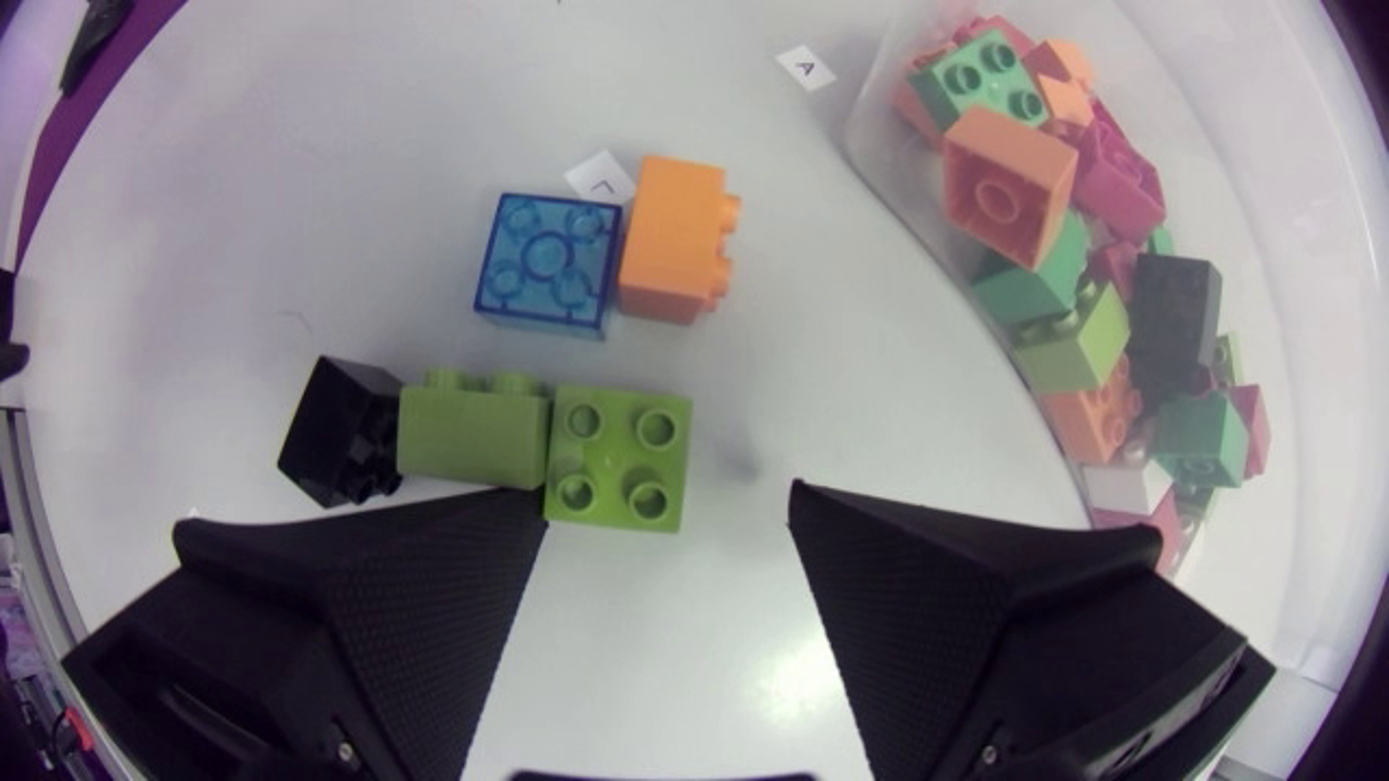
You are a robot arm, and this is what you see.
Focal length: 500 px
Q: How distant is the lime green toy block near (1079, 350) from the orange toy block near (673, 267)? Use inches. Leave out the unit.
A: 4.3
